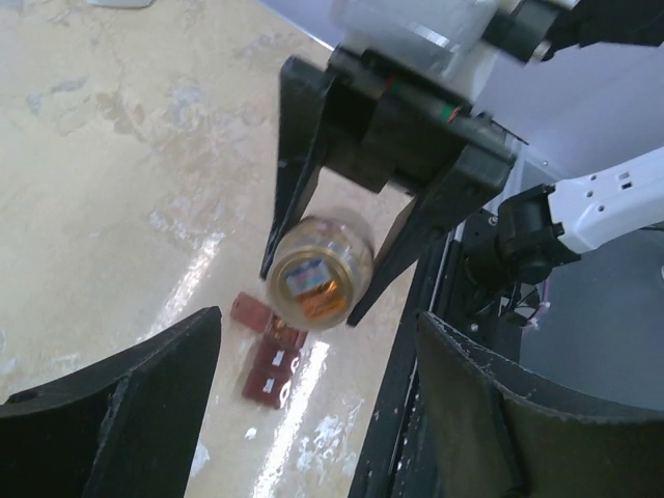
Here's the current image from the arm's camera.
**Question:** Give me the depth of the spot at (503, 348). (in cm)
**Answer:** about 50.0 cm

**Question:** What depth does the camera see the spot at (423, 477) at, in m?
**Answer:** about 0.403 m

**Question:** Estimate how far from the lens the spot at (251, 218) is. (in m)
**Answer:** about 0.450 m

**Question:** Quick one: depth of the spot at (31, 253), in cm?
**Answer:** about 35.5 cm

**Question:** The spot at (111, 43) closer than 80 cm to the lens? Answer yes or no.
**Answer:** yes

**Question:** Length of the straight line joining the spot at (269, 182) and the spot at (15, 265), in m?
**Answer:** about 0.256 m

